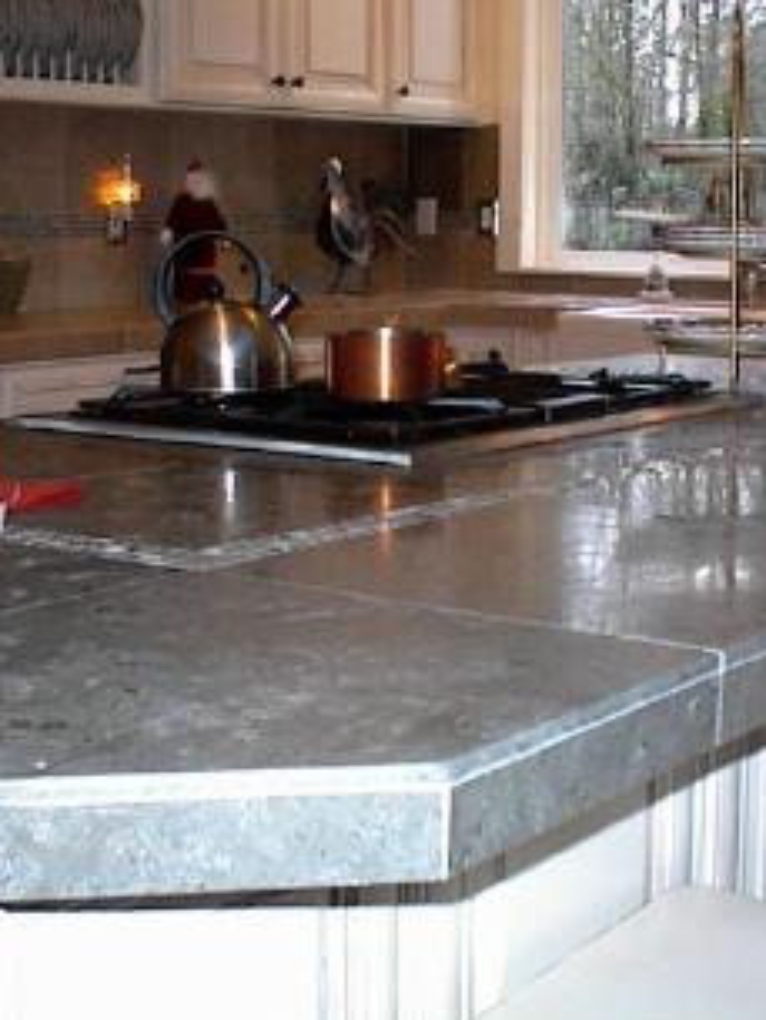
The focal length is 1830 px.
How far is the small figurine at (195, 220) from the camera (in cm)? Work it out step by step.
Endpoints: (188, 164), (210, 301)
Real size ≈ 35.6 cm
Size in the image = √((210 − 188)² + (301 − 164)²) = 139 px
Distance from the camera = focal length × real size / size in the image = 1830 × 35.6 / 139 = 468.7 cm
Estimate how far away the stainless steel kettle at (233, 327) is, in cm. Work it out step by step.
Endpoints: (222, 233), (222, 398)
Real size ≈ 20.8 cm
Size in the image = 398 − 233 = 165 px
Distance from the camera = focal length × real size / size in the image = 1830 × 20.8 / 165 = 230.7 cm
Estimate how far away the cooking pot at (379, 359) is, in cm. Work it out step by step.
Endpoints: (325, 364), (448, 364)
Real size ≈ 14.6 cm
Size in the image = 448 − 325 = 123 px
Distance from the camera = focal length × real size / size in the image = 1830 × 14.6 / 123 = 217.2 cm
